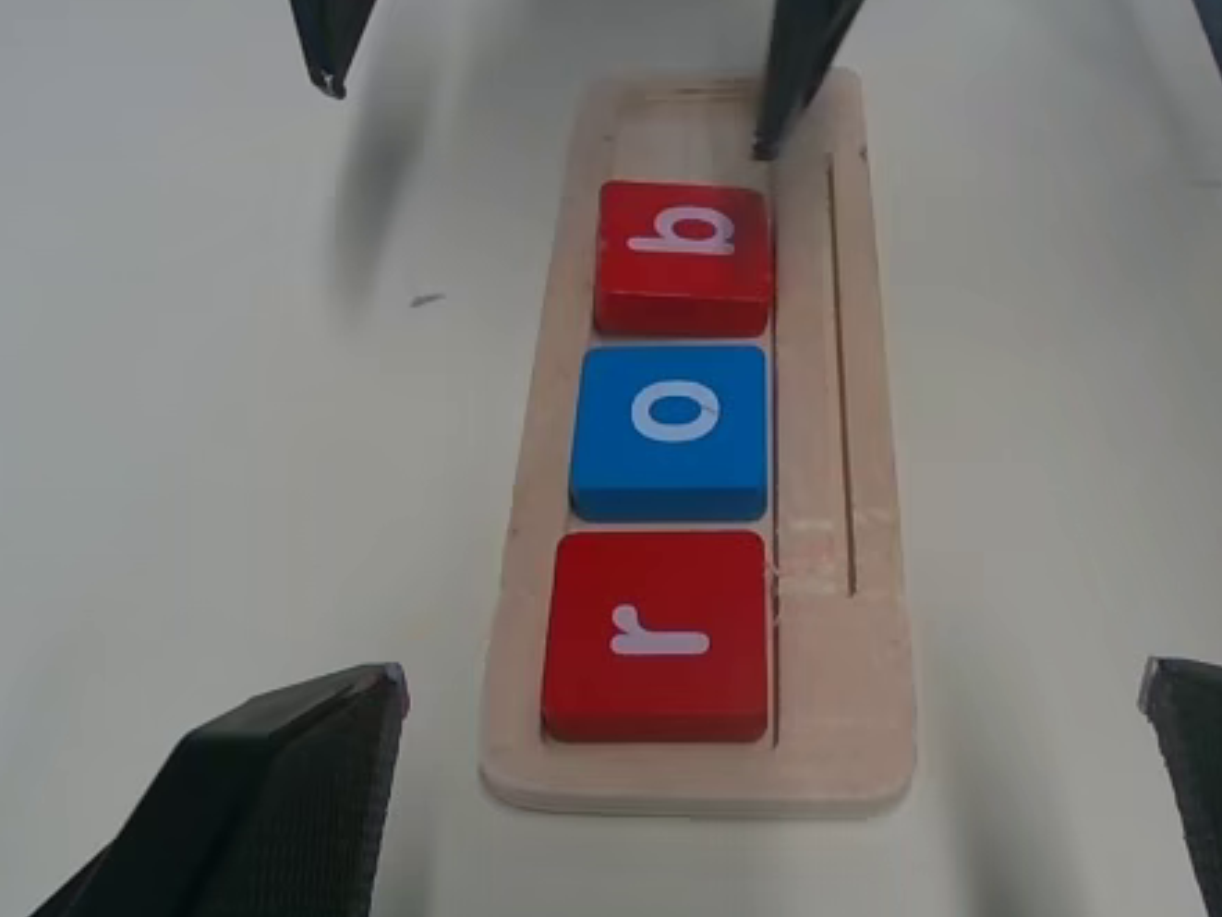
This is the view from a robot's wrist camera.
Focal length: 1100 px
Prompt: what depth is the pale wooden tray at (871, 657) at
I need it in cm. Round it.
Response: 15cm

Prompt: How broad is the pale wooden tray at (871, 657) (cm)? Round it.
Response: 6cm

